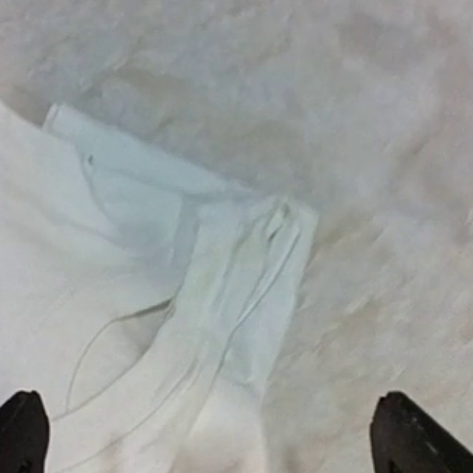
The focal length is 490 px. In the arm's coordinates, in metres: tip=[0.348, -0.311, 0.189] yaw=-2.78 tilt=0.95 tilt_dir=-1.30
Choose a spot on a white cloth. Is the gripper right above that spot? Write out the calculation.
White cloth: pixel (97, 274)
Where the gripper would land: (177, 422)
Error right in the picture: about -0.041 m
Error up in the picture: about 0.074 m
Picture right, in the arm's axes = (cos(yaw), sin(yaw)) = (cos(-2.78), sin(-2.78)) = (-0.935, -0.354)
Picture up, in the arm's axes = (-sin(yaw), cos(yaw)) = (0.354, -0.935)
Move = error right * picture right + error up * picture up = -0.041 * (-0.935, -0.354) + 0.074 * (0.354, -0.935) = (0.065, -0.055) m
Target = tip + move = (0.348, -0.311) + (0.065, -0.055) = (0.413, -0.366) m
Distance to move = sqrt(0.065^2 + (-0.055)^2) = 0.085 m
Lined up (within 0.02 m)? 0.085 >= 0.02, so no
